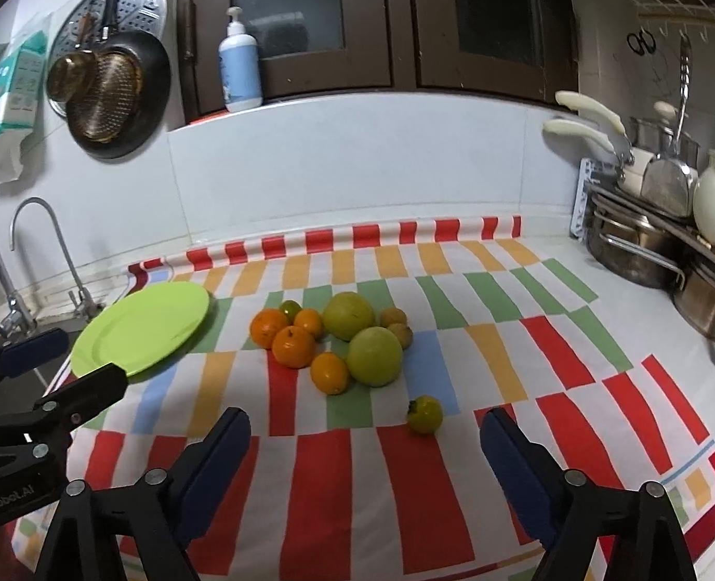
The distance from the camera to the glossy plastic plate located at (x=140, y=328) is 363 mm.
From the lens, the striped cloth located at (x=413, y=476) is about 190 mm away.
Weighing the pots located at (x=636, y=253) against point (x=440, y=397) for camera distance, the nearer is point (x=440, y=397).
